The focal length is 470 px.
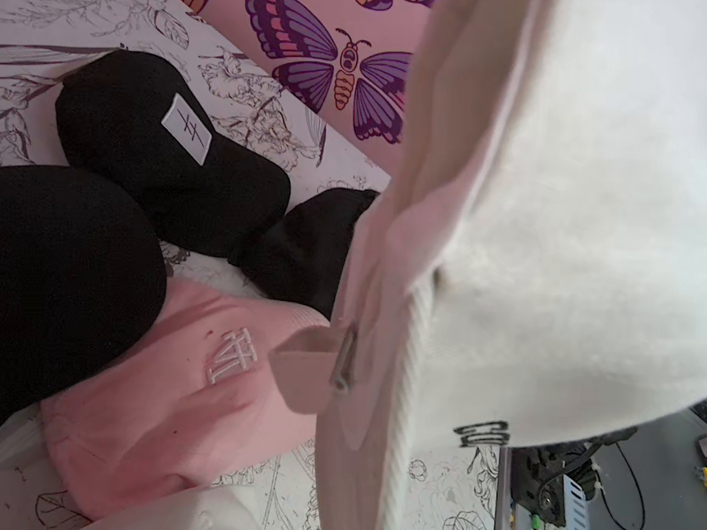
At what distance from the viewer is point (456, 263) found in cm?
6.6

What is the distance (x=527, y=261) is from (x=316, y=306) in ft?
1.24

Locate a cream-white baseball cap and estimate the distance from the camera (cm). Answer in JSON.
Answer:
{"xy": [568, 218], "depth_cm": 6.8}

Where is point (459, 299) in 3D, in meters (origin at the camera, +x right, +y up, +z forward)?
(0.016, -0.005, 0.069)

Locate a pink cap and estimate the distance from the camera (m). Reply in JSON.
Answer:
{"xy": [180, 400], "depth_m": 0.336}

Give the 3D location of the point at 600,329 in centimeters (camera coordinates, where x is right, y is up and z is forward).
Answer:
(4.0, -1.0, 7.4)

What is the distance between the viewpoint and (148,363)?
0.34m

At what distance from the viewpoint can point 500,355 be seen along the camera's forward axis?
0.250 feet

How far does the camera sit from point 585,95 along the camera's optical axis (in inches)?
2.44

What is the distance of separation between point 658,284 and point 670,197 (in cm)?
1.3

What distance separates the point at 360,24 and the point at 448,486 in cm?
56.8

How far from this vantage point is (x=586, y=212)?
0.223ft

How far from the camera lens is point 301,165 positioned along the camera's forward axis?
2.029 feet

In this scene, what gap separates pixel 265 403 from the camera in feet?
1.15

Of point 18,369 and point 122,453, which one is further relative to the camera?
point 122,453

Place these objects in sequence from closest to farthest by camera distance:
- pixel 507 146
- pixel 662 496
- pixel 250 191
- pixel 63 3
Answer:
pixel 507 146, pixel 250 191, pixel 63 3, pixel 662 496

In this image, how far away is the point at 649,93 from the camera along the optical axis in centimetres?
6.5

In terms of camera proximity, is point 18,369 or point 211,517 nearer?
point 211,517

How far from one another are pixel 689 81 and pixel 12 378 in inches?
12.97
